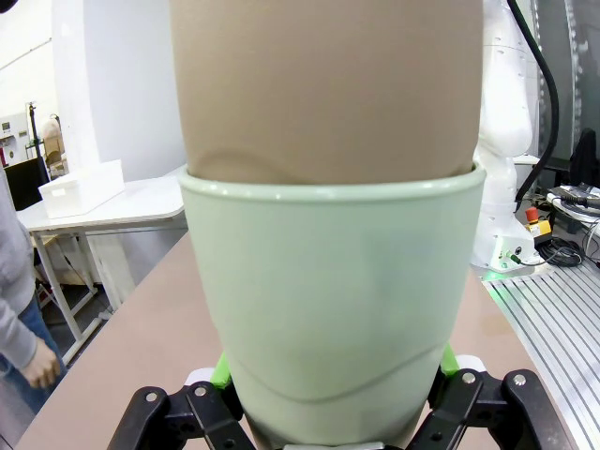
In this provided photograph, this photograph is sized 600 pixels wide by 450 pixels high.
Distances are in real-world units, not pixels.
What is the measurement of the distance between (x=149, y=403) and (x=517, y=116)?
77.1 cm

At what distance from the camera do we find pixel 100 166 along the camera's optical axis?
1.34 metres

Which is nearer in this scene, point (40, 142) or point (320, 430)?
point (320, 430)

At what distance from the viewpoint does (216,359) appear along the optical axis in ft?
1.31

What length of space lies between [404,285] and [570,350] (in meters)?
0.67

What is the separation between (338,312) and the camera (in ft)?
0.21

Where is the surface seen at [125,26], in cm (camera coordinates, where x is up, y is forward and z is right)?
(141.3, 183.4, -121.8)

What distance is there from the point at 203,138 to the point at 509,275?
87.5 cm

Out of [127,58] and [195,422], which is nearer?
[195,422]

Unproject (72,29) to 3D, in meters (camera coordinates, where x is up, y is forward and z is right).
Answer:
(1.185, 1.419, -1.344)

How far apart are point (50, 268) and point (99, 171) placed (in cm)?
69.5

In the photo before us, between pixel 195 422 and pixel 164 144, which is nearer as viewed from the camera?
pixel 195 422

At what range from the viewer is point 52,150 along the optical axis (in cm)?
206.3

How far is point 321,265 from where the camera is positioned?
61 millimetres

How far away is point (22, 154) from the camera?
7.145 ft

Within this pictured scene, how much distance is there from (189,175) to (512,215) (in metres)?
0.88

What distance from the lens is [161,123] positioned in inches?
98.41

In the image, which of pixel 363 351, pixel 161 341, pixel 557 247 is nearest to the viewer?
pixel 363 351

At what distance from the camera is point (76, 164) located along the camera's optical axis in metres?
1.73

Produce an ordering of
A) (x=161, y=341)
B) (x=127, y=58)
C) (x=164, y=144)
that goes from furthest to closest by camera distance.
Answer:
1. (x=164, y=144)
2. (x=127, y=58)
3. (x=161, y=341)

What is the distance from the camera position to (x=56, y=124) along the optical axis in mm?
2029

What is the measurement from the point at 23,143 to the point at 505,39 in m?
3.28

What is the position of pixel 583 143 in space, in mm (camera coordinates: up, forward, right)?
(650, 1850, 2117)
